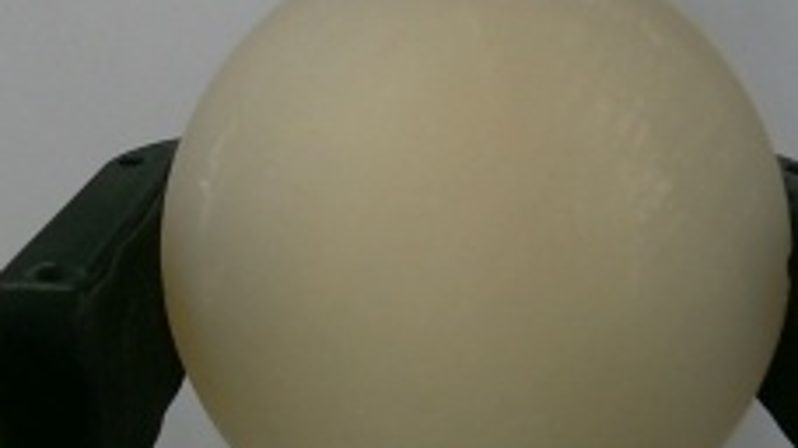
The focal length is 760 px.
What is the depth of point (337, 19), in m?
0.07
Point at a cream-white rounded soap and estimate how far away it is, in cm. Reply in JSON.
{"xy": [477, 229], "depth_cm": 6.9}
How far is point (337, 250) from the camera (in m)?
0.07
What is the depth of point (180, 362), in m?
0.09
